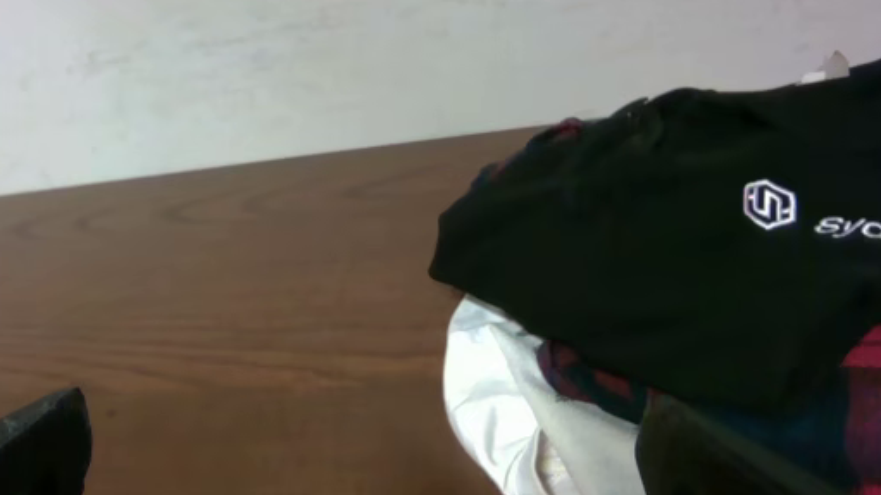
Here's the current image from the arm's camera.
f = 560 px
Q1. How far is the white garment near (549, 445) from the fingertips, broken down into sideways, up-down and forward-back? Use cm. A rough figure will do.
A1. right by 8 cm, down by 12 cm and forward by 12 cm

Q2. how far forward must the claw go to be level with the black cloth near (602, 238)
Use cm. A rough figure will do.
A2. 17 cm

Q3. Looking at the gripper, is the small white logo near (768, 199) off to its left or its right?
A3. right

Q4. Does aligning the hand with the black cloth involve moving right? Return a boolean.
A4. true

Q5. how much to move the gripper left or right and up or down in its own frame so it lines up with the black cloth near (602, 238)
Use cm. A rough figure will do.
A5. right by 12 cm and down by 4 cm

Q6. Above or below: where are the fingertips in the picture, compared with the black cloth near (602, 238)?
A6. below

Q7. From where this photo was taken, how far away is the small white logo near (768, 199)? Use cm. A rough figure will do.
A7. 24 cm

